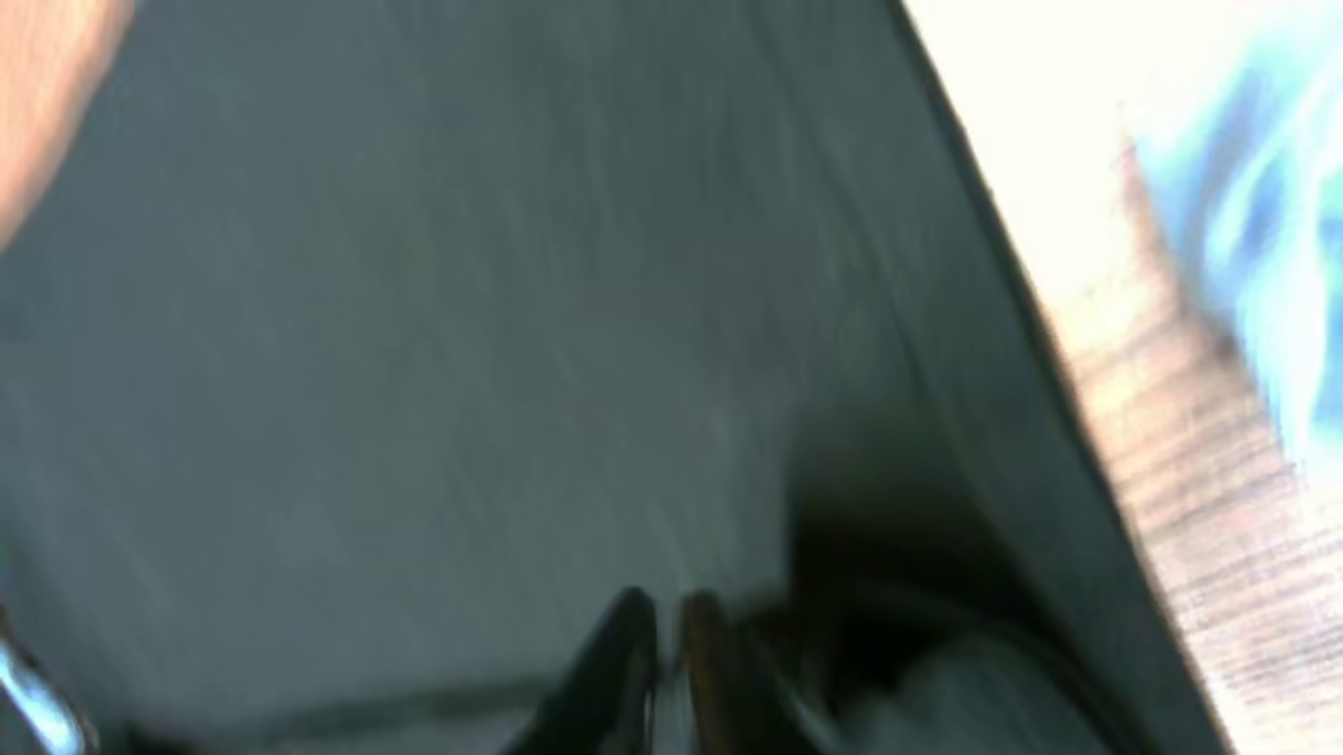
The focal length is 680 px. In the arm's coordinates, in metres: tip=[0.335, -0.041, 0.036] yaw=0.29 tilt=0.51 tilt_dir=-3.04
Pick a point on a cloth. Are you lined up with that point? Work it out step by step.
Cloth: pixel (1243, 154)
Going straight down, the gripper lands at: (778, 487)
Gap right in the image ≈ 0.055 m
Gap up in the image ≈ 0.063 m
Image right, in the arm's axes = (cos(yaw), sin(yaw)) = (cos(0.29), sin(0.29)) = (0.958, 0.286)
Image up, in the arm's axes = (-sin(yaw), cos(yaw)) = (-0.286, 0.958)
Move = gap right × image right + gap up × image up = 0.055 × (0.958, 0.286) + 0.063 × (-0.286, 0.958) = (0.035, 0.076) m
Target = tip + move = (0.335, -0.041) + (0.035, 0.076) = (0.370, 0.035) m
Distance to move = √(0.035² + 0.076²) = 0.084 m
Lined up (within 0.02 m)? 0.084 ≥ 0.02, so no
